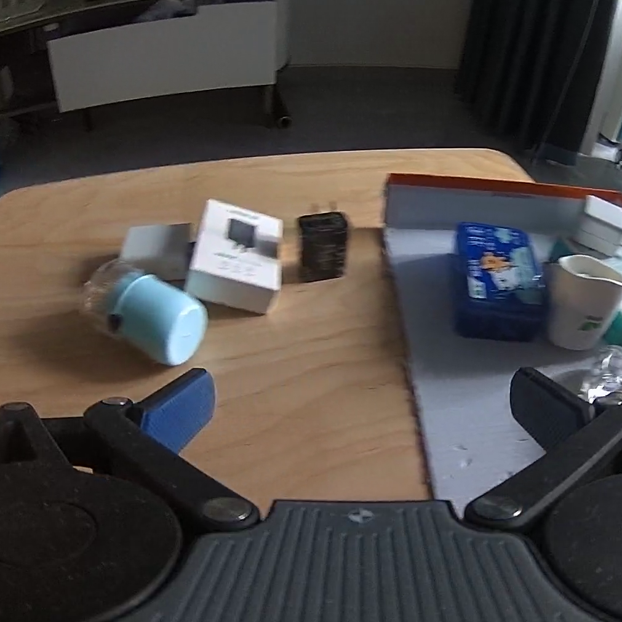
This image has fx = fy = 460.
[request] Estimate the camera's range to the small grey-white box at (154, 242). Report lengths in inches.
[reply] 12.0 in
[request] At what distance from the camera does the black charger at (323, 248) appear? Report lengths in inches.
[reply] 12.3 in
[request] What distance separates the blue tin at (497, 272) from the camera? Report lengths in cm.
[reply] 30.1 cm
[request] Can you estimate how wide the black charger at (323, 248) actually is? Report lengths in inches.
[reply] 1.3 in
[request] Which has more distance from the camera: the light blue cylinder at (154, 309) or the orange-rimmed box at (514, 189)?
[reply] the orange-rimmed box
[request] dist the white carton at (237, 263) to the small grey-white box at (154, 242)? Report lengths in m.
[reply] 0.073 m
